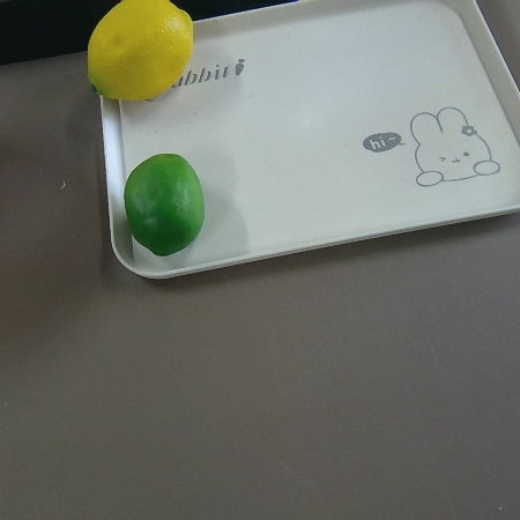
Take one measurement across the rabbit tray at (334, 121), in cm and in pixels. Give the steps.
True size ≈ 31.0 cm
Edge pixels: (105, 163), (514, 86)
Size in the image = √((514 − 105)² + (163 − 86)²) = 416 px
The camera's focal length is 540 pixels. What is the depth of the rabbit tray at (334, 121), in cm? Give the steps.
Depth = focal length × true size / size in the image = 540 × 31.0 / 416 = 40.2 cm
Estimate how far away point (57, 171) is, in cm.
41.1
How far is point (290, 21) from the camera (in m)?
0.447
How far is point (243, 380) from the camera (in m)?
0.339
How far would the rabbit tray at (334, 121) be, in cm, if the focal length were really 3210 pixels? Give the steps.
Depth = focal length × true size / size in the image = 3210 × 31.0 / 416 = 239.2 cm
